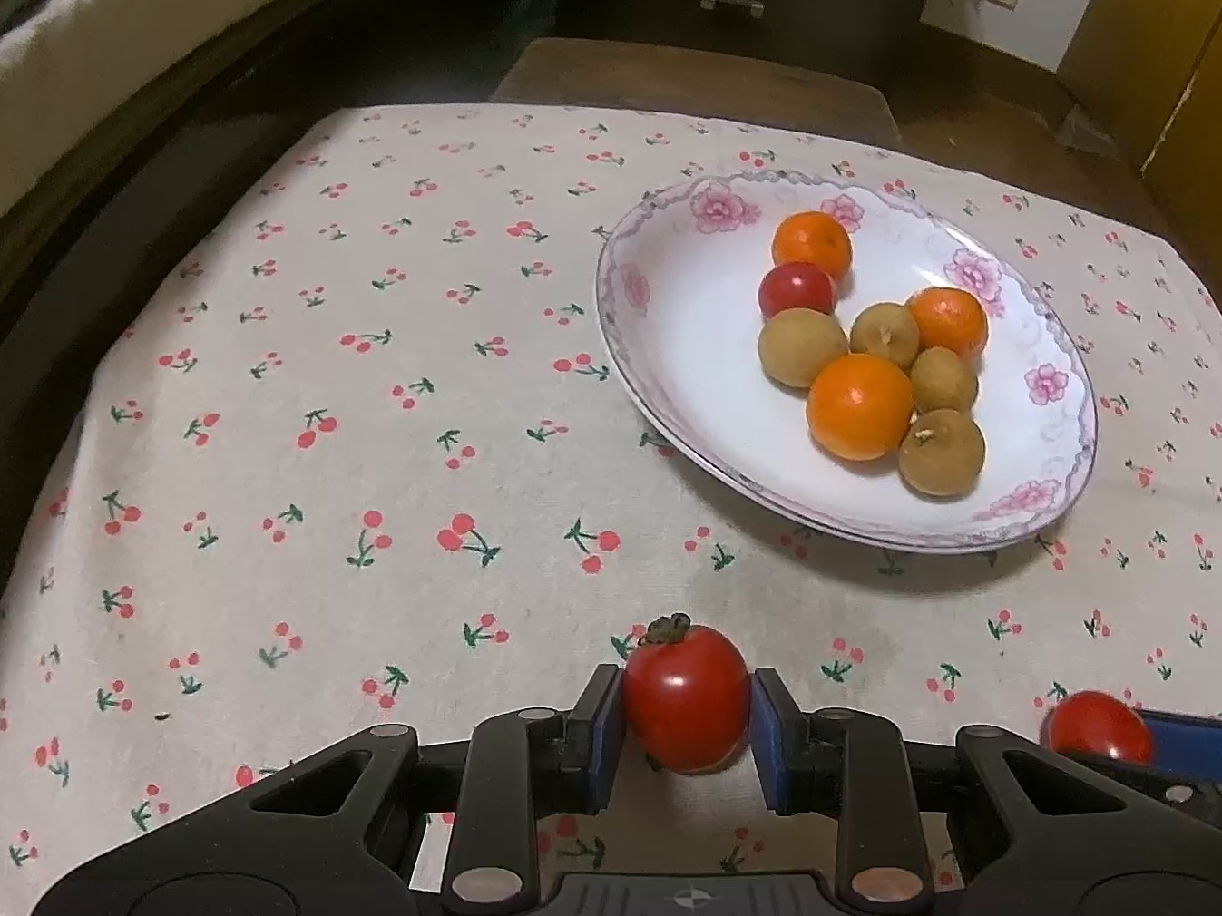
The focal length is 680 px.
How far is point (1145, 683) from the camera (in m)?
0.200
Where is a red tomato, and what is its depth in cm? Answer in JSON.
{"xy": [685, 678], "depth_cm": 14.3}
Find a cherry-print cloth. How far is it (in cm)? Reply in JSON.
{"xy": [363, 478], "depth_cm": 19.3}
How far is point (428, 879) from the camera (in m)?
0.139
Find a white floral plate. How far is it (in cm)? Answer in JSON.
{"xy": [685, 261], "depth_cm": 24.5}
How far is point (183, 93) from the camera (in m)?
0.207
